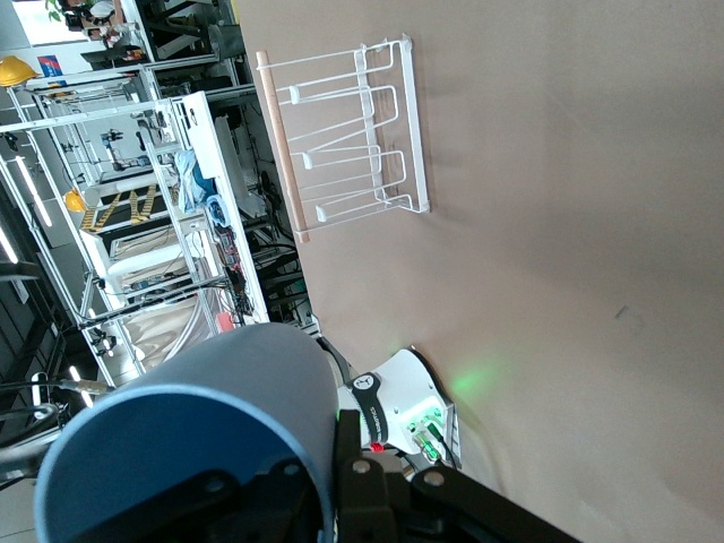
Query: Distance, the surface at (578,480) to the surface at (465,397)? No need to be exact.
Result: They're about 0.22 m apart.
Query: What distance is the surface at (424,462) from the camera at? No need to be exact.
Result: It's roughly 0.89 m from the lens.
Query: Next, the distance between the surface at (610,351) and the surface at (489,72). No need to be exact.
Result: Close to 0.31 m.
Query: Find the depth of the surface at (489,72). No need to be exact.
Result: Maybe 0.46 m.
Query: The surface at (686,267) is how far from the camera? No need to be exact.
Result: Looks like 0.34 m.
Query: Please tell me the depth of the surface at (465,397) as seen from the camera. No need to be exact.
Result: Depth: 0.74 m.
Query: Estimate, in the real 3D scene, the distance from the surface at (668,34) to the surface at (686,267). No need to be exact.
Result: ~0.17 m
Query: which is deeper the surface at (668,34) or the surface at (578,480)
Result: The surface at (578,480).
